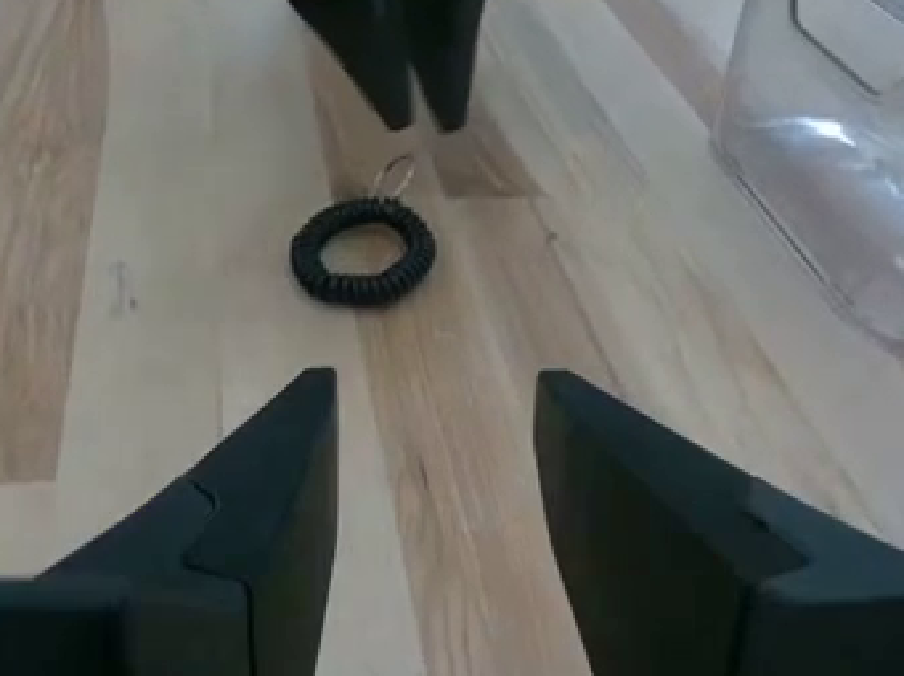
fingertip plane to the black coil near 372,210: 0.198 metres
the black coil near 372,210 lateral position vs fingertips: Left 0.007 metres
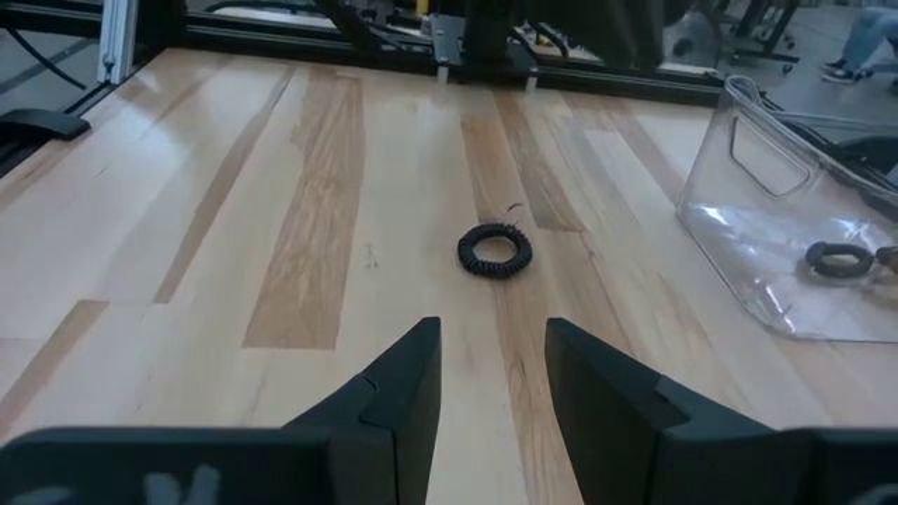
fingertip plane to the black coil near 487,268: 0.168 metres
